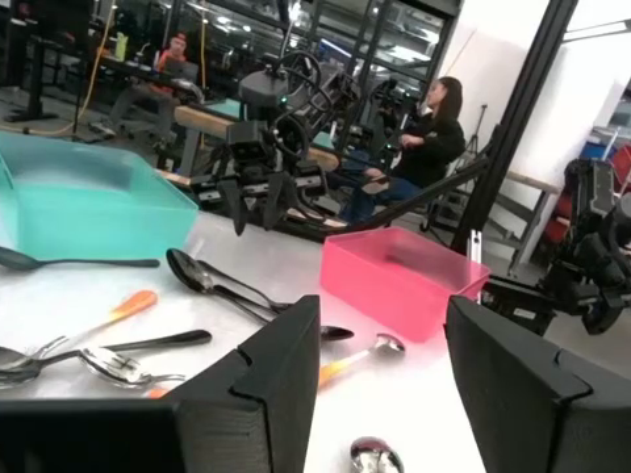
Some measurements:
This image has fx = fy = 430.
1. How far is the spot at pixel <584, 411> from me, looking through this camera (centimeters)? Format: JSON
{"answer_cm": 5.2}
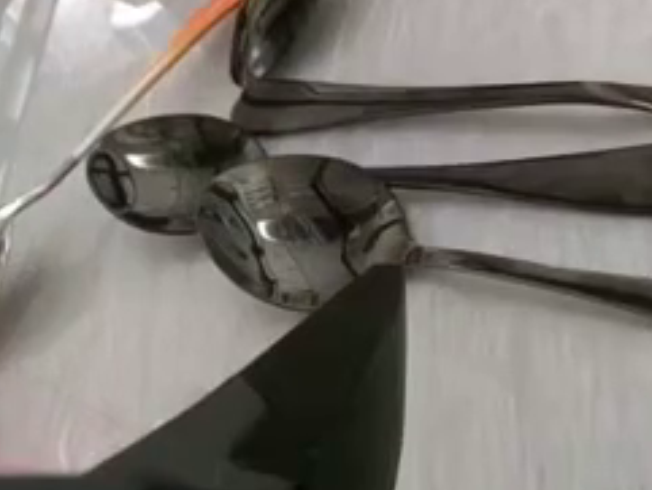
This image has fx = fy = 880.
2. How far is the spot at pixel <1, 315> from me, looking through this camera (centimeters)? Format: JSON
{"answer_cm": 28.5}
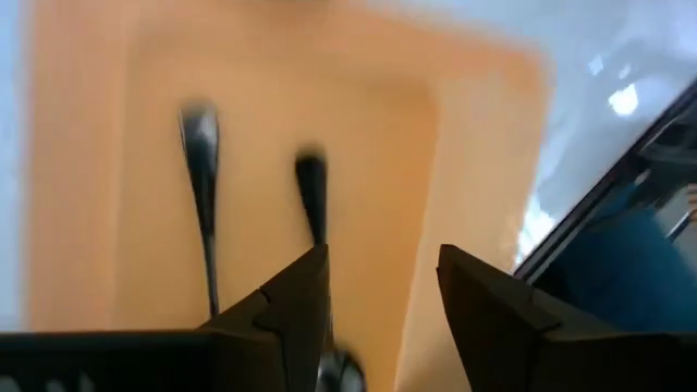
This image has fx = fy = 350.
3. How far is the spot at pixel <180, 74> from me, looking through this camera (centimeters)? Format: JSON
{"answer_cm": 14.6}
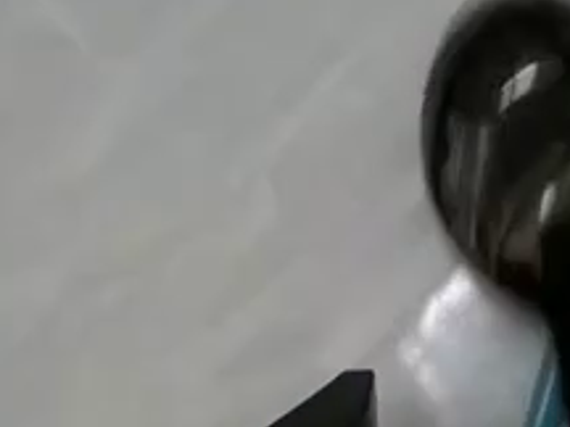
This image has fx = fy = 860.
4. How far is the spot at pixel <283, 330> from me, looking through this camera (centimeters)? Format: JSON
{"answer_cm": 12.9}
